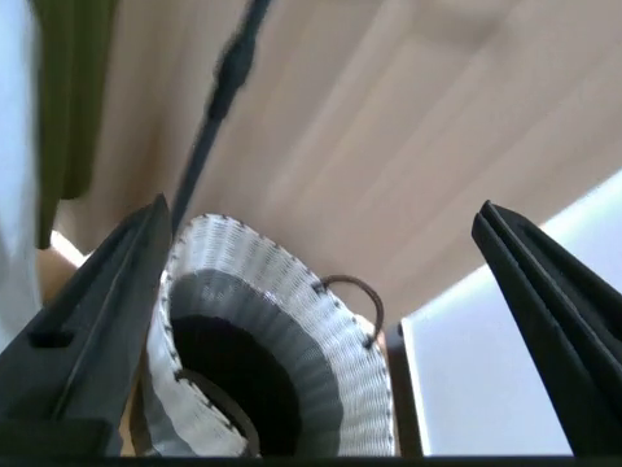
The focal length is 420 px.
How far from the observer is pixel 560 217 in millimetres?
949

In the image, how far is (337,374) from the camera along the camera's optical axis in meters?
0.862

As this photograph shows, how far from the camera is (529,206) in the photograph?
0.942 meters

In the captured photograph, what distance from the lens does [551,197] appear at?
0.915 meters

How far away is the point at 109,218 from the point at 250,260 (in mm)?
461

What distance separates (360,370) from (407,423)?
1.701 ft

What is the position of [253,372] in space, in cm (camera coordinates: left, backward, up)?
(13.6, -98.5, -32.7)

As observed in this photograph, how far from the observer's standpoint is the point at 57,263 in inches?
38.13

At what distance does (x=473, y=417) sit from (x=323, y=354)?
449mm

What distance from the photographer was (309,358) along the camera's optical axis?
92.8 centimetres

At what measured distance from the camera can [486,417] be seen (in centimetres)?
102.1

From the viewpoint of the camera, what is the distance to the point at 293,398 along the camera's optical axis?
0.960 metres

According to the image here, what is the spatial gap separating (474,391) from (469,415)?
61 mm

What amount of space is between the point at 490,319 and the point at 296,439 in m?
0.562

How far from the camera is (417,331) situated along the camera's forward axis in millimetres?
1266

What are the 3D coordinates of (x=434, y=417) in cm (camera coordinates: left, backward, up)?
(-33.3, -114.5, -49.4)

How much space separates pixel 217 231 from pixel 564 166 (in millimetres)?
698

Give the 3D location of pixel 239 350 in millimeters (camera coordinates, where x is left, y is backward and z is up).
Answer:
(170, -989, -276)
